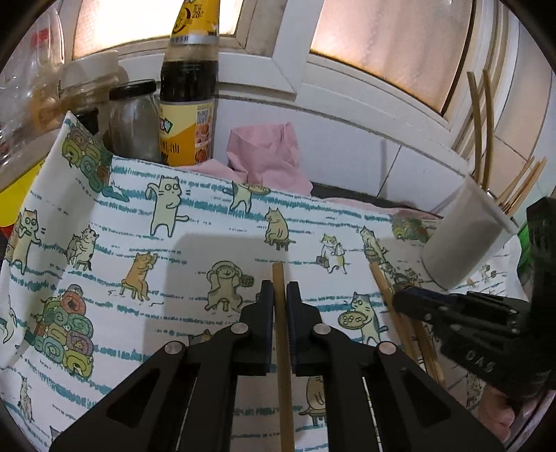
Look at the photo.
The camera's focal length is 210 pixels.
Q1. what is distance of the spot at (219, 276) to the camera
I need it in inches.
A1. Depth: 6.0 in.

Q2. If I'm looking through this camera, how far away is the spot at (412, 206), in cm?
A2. 31.5 cm.

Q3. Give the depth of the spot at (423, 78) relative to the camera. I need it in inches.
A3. I'd estimate 9.4 in.

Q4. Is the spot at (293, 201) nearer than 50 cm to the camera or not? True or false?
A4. true

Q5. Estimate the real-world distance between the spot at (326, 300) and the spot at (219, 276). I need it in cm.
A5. Straight line: 8.4 cm.

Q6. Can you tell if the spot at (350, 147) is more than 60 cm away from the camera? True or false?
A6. false

